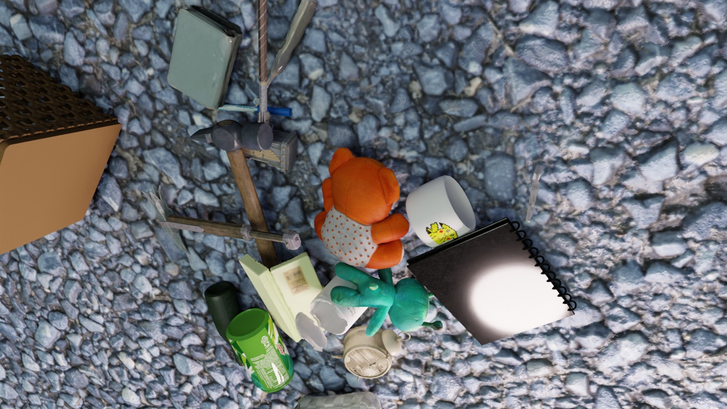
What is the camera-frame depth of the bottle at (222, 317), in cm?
98.7
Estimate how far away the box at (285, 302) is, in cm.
89.0
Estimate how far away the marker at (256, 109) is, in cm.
81.9
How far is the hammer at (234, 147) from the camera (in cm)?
84.6
